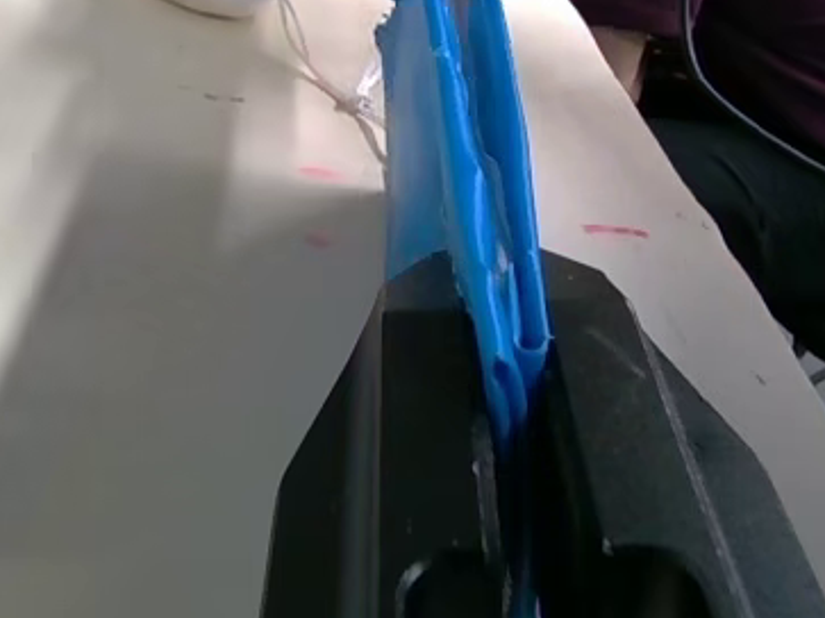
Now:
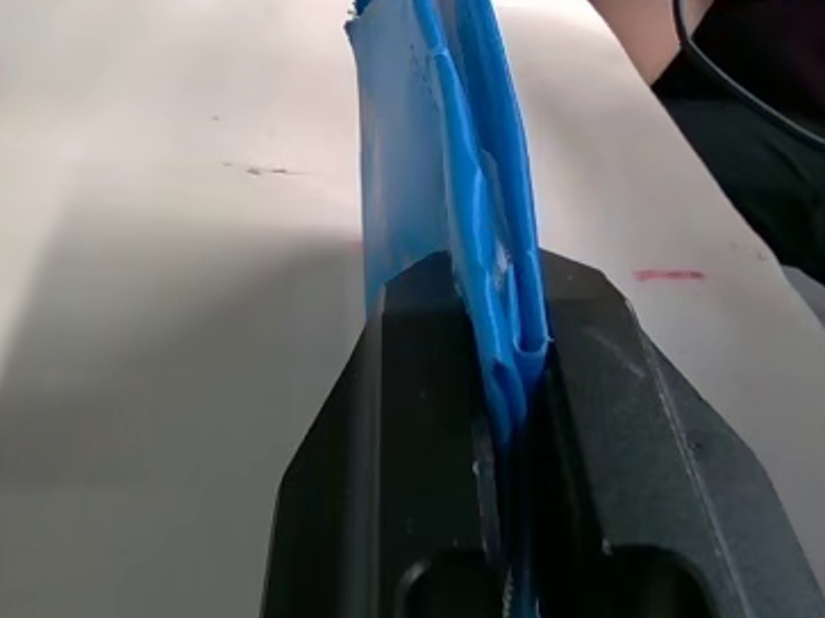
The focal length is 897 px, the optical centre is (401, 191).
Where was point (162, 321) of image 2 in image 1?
[101, 210]
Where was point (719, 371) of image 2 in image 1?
[654, 317]
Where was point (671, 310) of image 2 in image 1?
[613, 260]
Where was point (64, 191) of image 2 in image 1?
[17, 89]
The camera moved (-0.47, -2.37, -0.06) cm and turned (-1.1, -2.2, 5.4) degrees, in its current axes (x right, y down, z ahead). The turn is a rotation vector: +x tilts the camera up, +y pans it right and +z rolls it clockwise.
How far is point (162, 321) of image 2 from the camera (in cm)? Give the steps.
Match in image 1: (101, 210)
Lens distortion: small
Without the rotation = (101, 210) rotated by (1.1, 2.2, -5.4) degrees = (141, 219)
Disparity in y = 219 - 321 = -102 px
Pixels from centre = 219 - 191 = 28 px
Depth = (focal length × move down - pixels from centre × move ahead) / disparity = (897 × (-2.37) - 28 × (-0.06)) / (-102) = (-2125.89 - (-1.68)) / (-102) = -2124.21 / (-102) = 20.8 cm
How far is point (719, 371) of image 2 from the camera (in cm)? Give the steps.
Match in image 1: (654, 317)
Lens distortion: small
Without the rotation = (654, 317) rotated by (1.1, 2.2, -5.4) degrees = (701, 275)
Disparity in y = 275 - 371 = -96 px
Pixels from centre = 275 - 191 = 84 px
Depth = (focal length × move down - pixels from centre × move ahead) / disparity = (897 × (-2.37) - 84 × (-0.06)) / (-96) = (-2125.89 - (-5.04)) / (-96) = -2120.85 / (-96) = 22.1 cm
